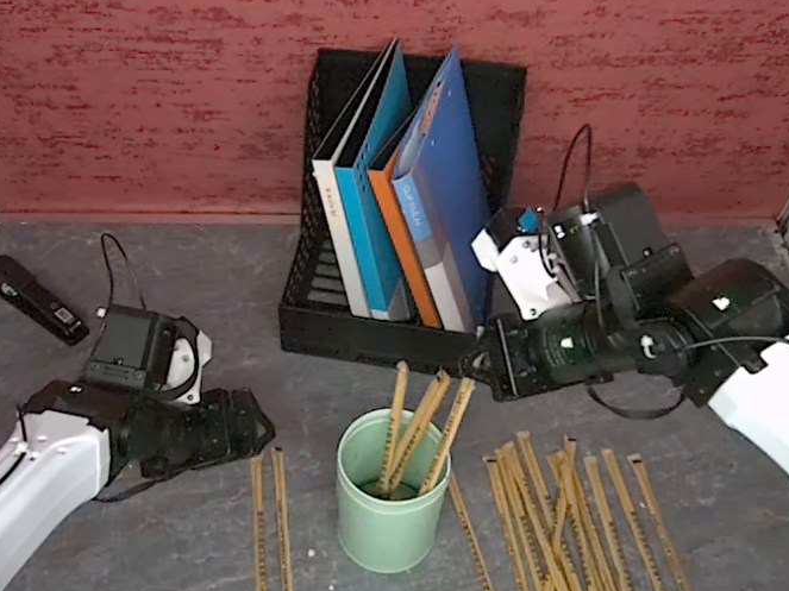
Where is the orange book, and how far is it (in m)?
(382, 178), 0.867 m
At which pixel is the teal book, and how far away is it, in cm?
(370, 209), 89.6 cm
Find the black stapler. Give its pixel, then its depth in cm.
(16, 282), 111.0 cm
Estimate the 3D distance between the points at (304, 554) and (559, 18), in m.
0.675
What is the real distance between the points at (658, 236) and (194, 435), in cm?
43.7
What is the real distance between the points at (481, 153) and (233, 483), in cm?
51.6
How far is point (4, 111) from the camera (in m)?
1.122
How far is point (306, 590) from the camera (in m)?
0.896
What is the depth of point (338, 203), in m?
0.897
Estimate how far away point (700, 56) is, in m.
1.051
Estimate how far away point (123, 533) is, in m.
0.933
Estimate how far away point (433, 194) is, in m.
0.906
